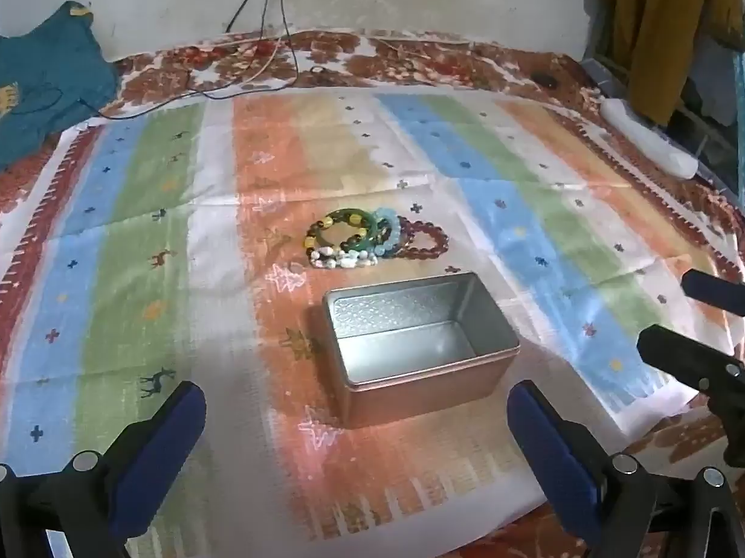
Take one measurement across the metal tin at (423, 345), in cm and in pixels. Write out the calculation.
Actual size ≈ 11.1 cm
Edge pixels: (413, 280), (433, 410)
Apparent size = √((433 - 413)² + (410 - 280)²) = 132 px
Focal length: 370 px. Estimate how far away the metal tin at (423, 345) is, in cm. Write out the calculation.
Distance from the camera = focal length × actual size / apparent size = 370 × 11.1 / 132 = 31.1 cm
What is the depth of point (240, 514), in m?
0.21
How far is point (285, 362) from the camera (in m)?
0.31
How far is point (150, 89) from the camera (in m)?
0.73
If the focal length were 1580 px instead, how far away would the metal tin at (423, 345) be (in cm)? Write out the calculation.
Distance from the camera = focal length × actual size / apparent size = 1580 × 11.1 / 132 = 132.9 cm
